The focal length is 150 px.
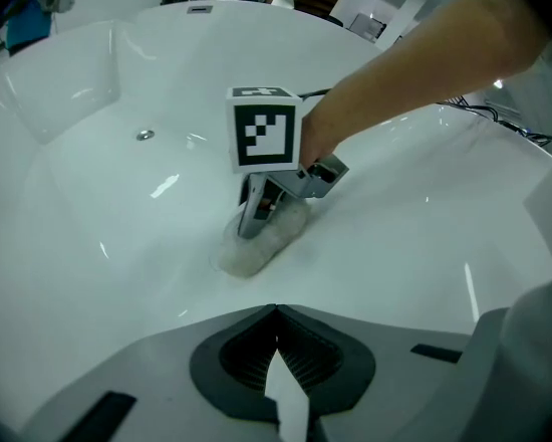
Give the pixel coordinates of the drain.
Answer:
(144, 136)

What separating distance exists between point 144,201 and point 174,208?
0.275 ft

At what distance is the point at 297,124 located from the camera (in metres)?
0.12

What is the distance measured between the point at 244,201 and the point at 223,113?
34.5cm

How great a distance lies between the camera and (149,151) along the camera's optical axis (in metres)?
0.38

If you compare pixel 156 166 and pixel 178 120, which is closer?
pixel 156 166

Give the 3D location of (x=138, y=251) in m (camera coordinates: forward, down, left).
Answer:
(0.246, 0.059, 0.286)

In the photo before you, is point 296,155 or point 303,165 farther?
point 303,165

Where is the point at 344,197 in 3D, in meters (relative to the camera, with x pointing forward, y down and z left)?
(0.278, -0.047, -0.132)

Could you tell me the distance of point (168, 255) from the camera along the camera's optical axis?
27.0cm

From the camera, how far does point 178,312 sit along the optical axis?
8.48 inches

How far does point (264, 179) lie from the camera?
16.2 cm

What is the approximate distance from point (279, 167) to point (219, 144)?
41.1 centimetres

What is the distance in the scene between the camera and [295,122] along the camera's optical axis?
0.398 ft

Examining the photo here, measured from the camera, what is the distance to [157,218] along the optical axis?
298mm

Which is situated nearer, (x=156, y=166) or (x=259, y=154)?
(x=259, y=154)

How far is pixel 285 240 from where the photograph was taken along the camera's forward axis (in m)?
0.24

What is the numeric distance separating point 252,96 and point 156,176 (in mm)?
392
